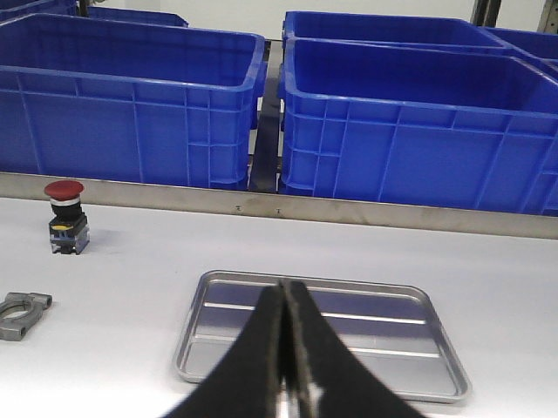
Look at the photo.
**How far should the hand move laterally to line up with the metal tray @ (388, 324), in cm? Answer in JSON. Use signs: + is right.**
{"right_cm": 10.2}

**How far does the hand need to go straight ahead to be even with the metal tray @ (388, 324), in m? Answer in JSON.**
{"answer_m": 0.247}

